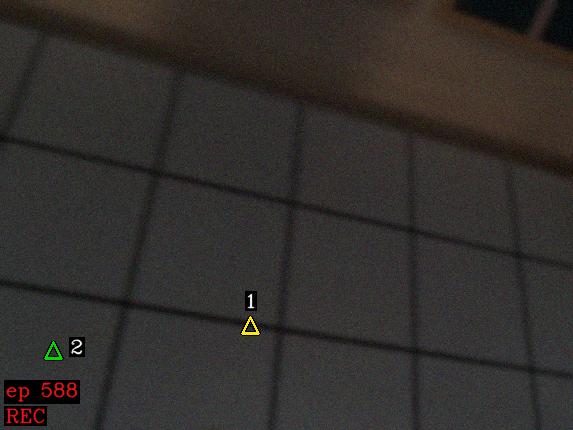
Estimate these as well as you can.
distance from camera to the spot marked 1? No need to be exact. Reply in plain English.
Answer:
The depth of the spot marked 1 is 39 cm.
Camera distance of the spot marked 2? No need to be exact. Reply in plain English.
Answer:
The estimated depth of the spot marked 2 from the camera is 36 cm.
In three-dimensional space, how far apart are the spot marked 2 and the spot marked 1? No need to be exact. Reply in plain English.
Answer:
In the real scene, the spot marked 2 and the spot marked 1 are separated by 12 cm, point to point.
